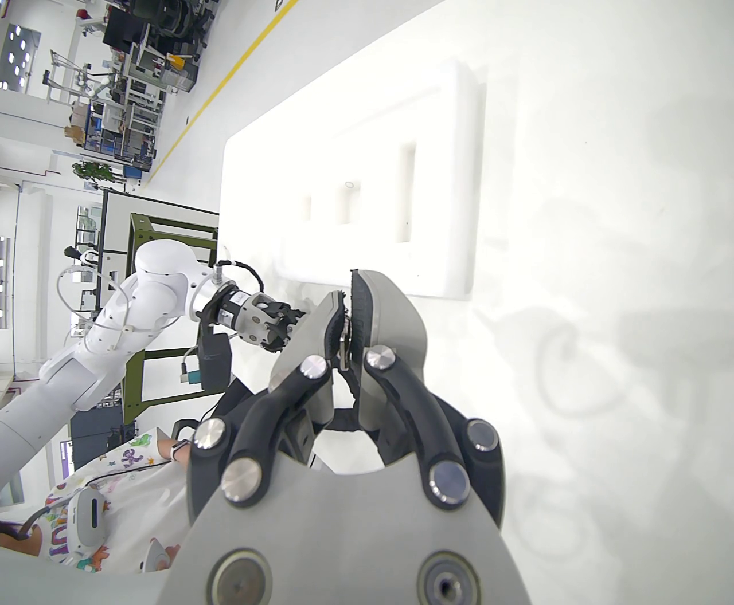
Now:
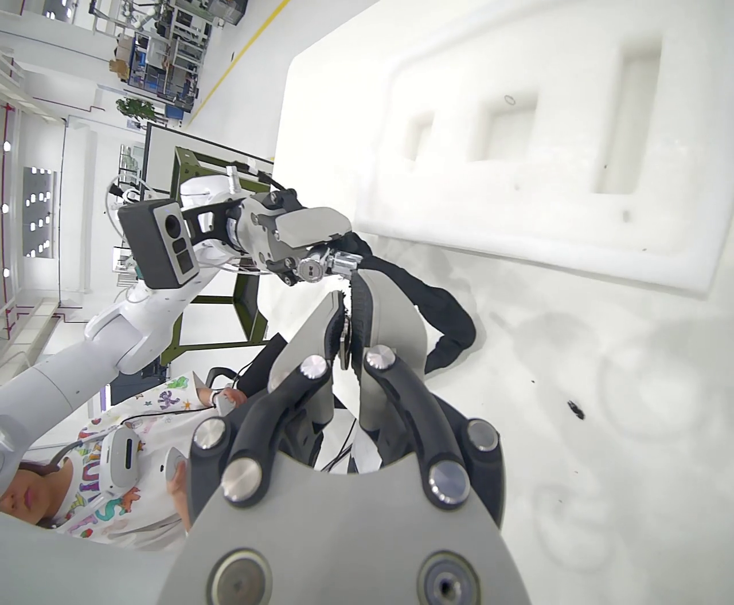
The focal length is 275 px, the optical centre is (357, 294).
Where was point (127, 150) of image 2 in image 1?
[85, 211]
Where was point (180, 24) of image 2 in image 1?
[134, 91]
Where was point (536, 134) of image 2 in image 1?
[366, 206]
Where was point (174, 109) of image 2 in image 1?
[132, 169]
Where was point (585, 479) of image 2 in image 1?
hidden
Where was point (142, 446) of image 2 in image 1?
[107, 505]
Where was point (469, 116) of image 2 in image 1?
[333, 194]
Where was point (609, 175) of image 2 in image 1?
[404, 230]
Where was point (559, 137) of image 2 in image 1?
[378, 208]
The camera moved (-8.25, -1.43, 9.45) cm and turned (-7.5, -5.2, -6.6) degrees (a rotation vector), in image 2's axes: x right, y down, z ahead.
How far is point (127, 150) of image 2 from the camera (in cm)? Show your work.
Match in image 1: (85, 211)
Lens distortion: too large to triangulate
Depth ≈ 480.6 cm
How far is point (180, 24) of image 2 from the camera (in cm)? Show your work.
Match in image 1: (134, 91)
Lens distortion: too large to triangulate
Depth ≈ 398.4 cm
